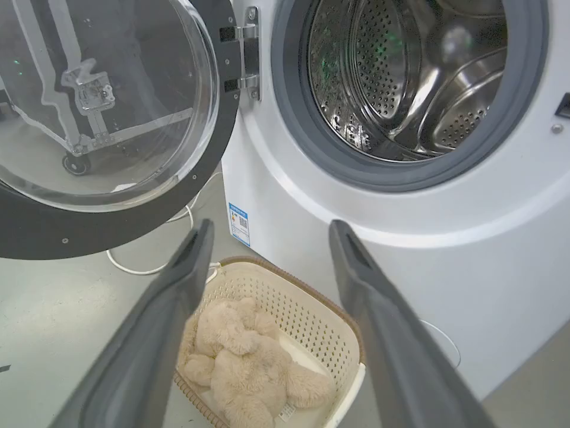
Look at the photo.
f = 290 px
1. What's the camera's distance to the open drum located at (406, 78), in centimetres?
68.2cm
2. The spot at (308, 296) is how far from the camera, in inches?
19.7in
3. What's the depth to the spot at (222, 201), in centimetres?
94.8cm
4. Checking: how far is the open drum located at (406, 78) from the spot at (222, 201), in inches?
24.1in
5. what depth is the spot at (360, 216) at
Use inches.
18.8in
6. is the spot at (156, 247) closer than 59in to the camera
Yep
